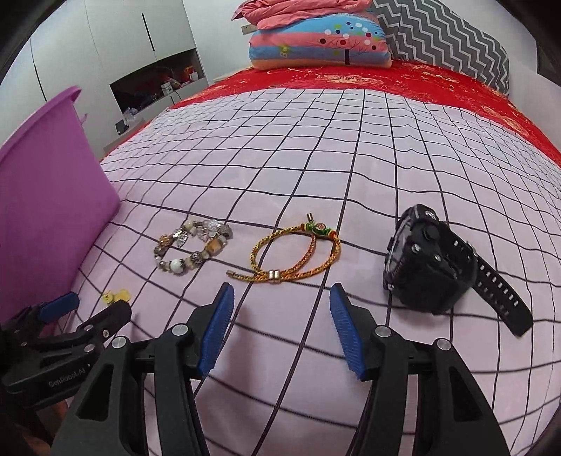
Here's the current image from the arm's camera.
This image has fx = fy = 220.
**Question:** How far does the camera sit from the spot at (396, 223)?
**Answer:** approximately 0.156 m

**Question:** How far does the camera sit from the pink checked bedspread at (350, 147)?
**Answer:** approximately 0.228 m

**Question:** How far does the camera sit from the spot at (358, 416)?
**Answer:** approximately 0.080 m

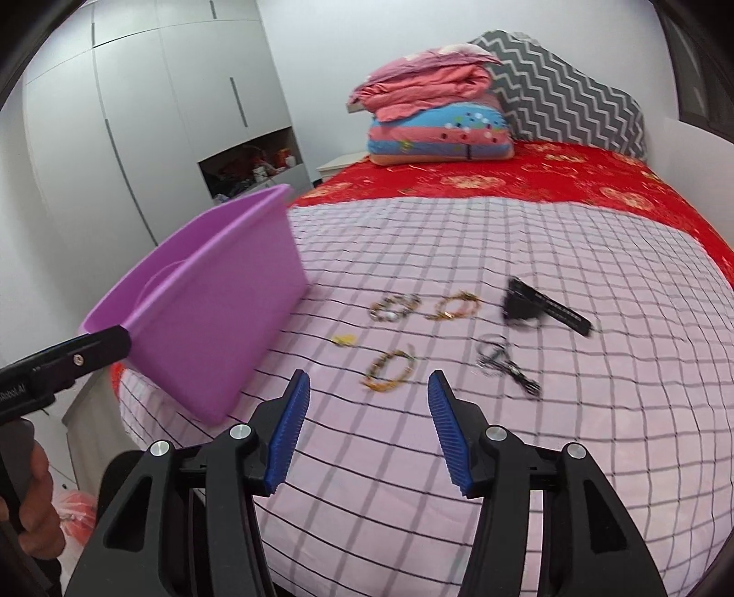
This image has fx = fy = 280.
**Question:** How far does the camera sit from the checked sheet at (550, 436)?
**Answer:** approximately 0.217 m

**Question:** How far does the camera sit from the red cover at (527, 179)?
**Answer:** approximately 0.779 m

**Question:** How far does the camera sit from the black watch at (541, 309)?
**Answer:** approximately 0.317 m

